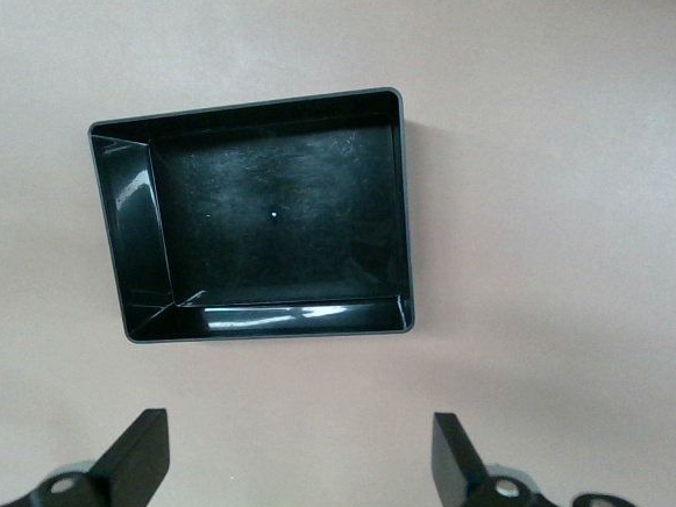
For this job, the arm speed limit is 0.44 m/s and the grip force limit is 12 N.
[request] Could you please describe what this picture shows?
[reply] A shiny black rectangular tray sits on a plain pale surface, with two dark gripper fingers reaching in from the bottom edge.
[request] how far between the point at (199, 249) and the point at (632, 65)
Use m.
[reply] 0.541 metres.
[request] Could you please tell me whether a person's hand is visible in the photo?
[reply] No, there is no hand in view.
[request] Checking: how far is the point at (28, 473) from my camera right now? Use m.
[reply] 0.674 metres.
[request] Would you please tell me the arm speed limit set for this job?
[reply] 0.44 m/s
[request] So how far is the point at (28, 473) from the box near (274, 223)? Use m.
[reply] 0.555 metres.
